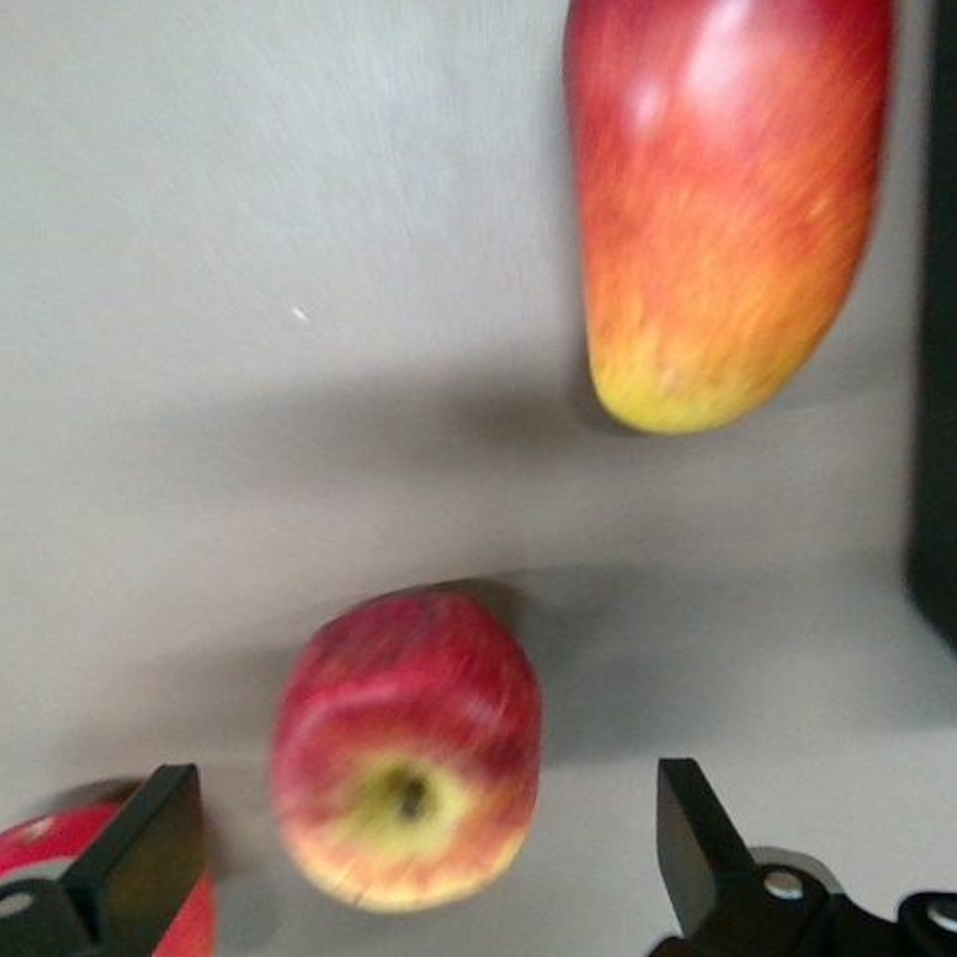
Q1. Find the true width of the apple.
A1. 6.3cm

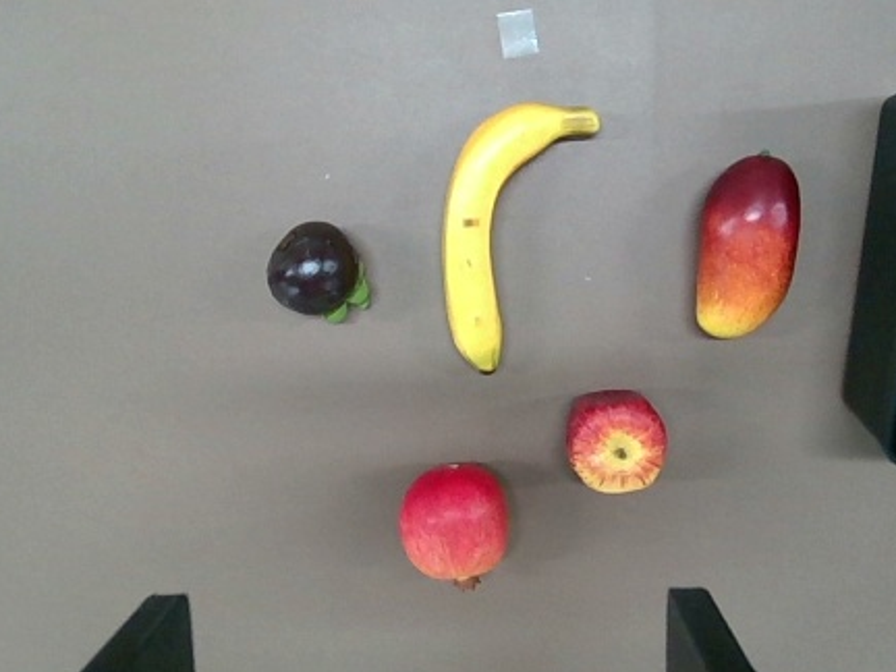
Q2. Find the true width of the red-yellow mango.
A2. 6.2cm

